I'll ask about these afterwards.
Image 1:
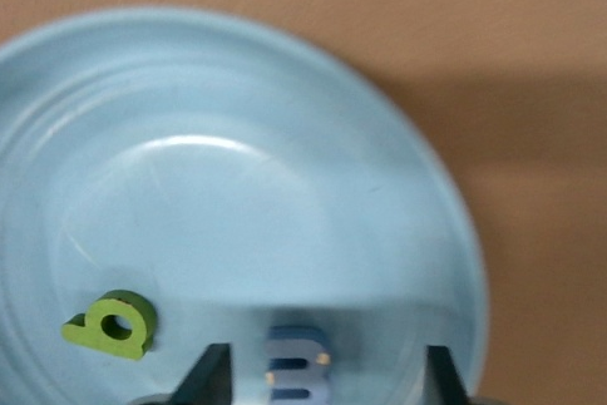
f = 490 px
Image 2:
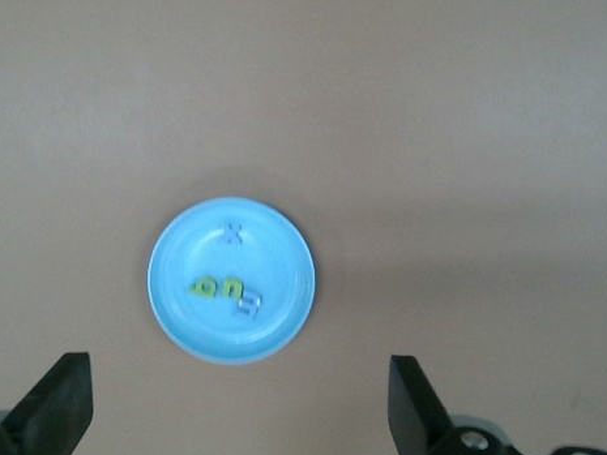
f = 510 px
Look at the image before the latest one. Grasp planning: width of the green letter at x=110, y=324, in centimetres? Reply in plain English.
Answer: About 2.6 cm.
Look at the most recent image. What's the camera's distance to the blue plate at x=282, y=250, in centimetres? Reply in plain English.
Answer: Roughly 62.1 cm from the viewpoint.
